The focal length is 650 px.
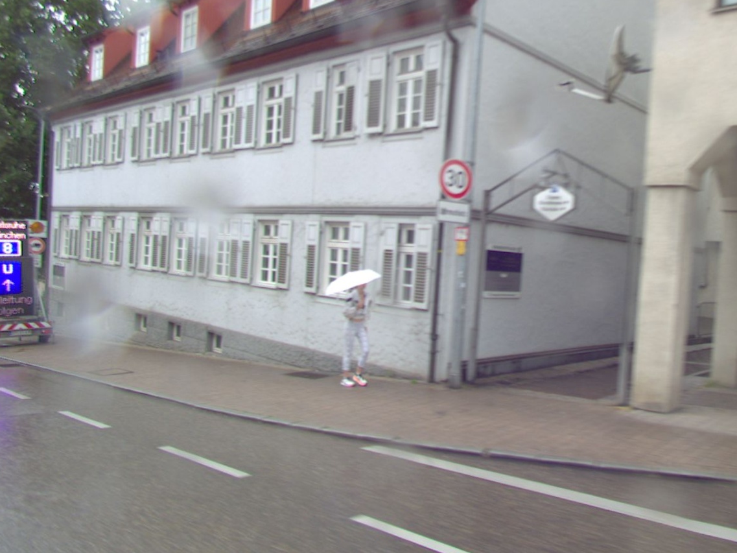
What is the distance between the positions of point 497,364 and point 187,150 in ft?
33.1

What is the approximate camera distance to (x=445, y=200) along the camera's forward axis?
9430 mm

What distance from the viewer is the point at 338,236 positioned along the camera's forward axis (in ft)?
41.5

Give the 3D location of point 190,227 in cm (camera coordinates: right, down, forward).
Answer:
(-429, -117, 1669)

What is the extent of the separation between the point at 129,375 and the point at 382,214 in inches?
229

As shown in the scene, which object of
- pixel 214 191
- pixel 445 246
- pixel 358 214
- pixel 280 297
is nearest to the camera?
pixel 445 246

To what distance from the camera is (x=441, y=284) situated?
405 inches

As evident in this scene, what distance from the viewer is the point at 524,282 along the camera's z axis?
450 inches

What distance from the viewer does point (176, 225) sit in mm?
17628

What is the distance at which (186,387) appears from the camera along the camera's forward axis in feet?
36.9

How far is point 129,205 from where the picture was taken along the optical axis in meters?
19.4

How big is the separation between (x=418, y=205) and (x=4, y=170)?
23334 mm

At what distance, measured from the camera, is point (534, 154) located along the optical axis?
11.3m

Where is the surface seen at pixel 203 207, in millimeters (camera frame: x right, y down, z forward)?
(-3880, -1608, 16184)

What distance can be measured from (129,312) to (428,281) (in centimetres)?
1173

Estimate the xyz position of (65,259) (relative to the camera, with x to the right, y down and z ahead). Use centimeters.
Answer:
(-996, -55, 2326)

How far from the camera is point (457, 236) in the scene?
9.72 meters

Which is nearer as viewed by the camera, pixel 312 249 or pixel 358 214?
pixel 358 214

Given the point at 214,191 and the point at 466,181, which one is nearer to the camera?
the point at 466,181

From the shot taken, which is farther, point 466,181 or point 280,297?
point 280,297

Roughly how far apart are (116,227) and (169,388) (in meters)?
10.2

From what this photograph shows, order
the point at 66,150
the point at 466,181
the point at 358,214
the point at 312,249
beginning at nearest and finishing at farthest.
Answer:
the point at 466,181
the point at 358,214
the point at 312,249
the point at 66,150

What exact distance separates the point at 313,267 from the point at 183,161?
6.01 m
